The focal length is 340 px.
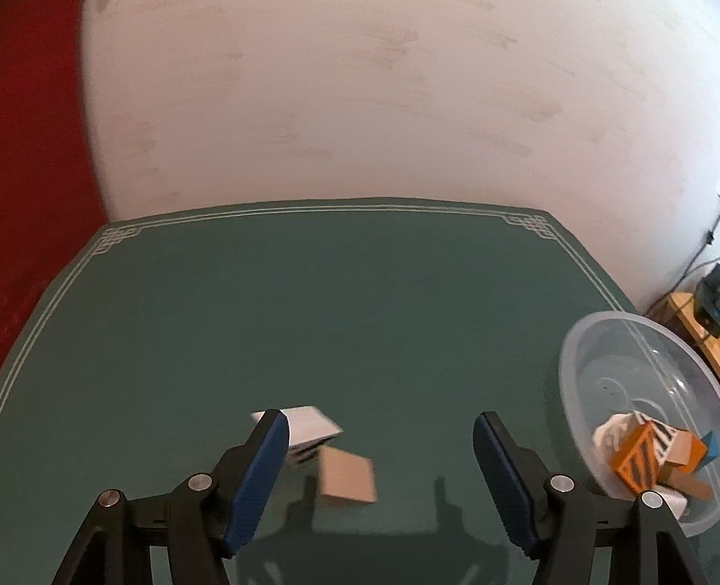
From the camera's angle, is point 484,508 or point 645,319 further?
point 645,319

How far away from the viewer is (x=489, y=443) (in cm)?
8.9

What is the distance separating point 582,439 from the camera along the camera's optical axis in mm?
163

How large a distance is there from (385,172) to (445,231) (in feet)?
0.470

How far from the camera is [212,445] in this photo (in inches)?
7.61

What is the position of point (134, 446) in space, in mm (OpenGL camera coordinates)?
(-165, -105, -184)

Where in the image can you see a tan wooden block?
(347, 474)

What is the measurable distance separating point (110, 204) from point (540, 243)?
730mm

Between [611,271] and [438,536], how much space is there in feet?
2.270

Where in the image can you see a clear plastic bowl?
[586, 350]

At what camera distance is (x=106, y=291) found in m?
0.319

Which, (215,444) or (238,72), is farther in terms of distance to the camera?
(238,72)

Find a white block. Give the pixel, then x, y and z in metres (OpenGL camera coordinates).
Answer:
(308, 425), at (-0.032, -0.081, -0.195)

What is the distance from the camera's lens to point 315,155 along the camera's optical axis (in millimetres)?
475

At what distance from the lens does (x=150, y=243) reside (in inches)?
15.56

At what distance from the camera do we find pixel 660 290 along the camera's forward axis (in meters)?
0.611

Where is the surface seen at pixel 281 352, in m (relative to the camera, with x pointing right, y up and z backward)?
(-0.063, -0.047, -0.261)

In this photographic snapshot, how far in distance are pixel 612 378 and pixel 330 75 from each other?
49.7cm

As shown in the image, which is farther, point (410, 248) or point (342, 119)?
point (342, 119)

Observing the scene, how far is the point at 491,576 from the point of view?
0.128m
